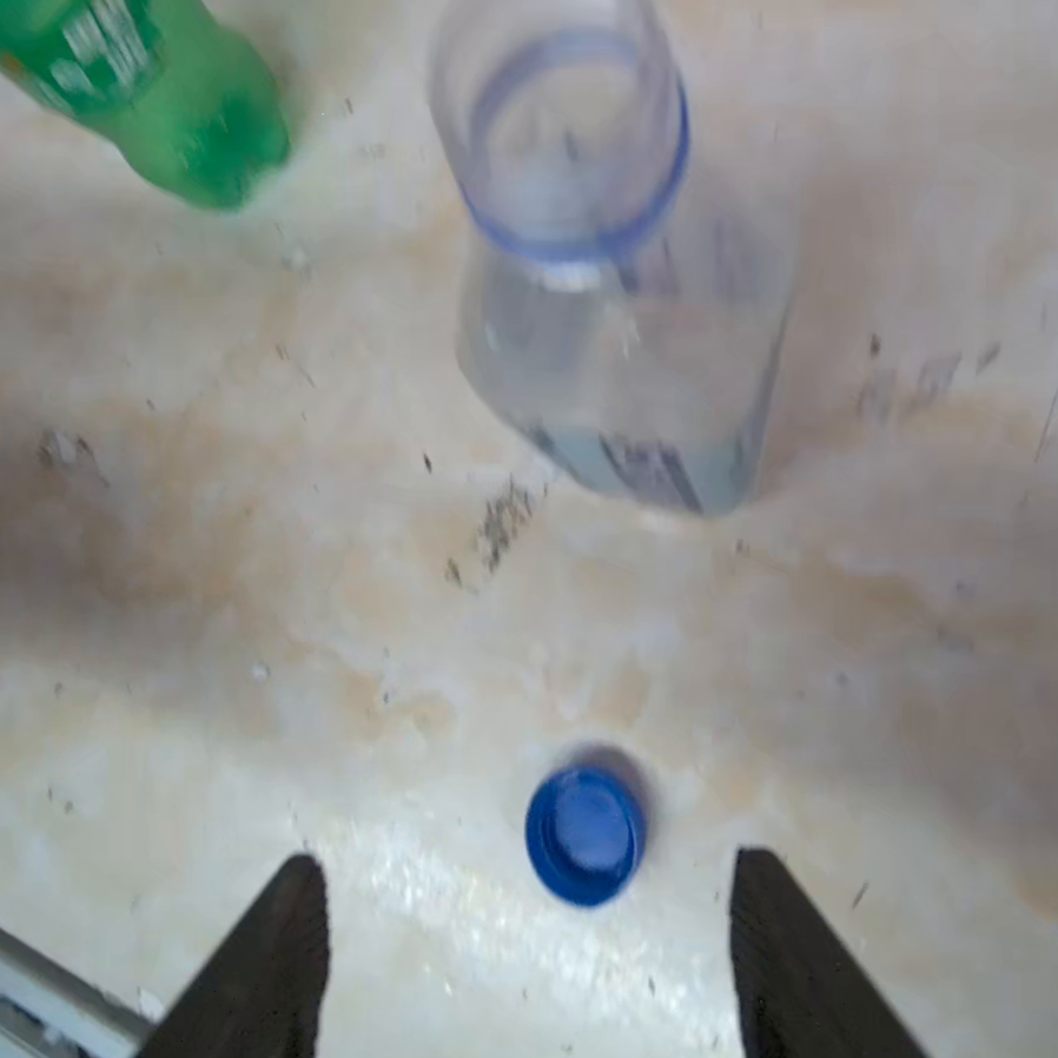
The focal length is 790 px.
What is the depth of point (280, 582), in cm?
27.5
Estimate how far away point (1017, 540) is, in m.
0.21
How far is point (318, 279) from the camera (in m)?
0.30
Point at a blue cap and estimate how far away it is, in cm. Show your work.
Position in the image: (581, 822)
Endpoints: (529, 807), (638, 862)
Apparent size = sqrt((638 - 529)^2 + (862 - 807)^2) = 122 px
True size: about 3.3 cm
Distance = focal length * true size / apparent size = 790 * 3.3 / 122 = 21.4 cm
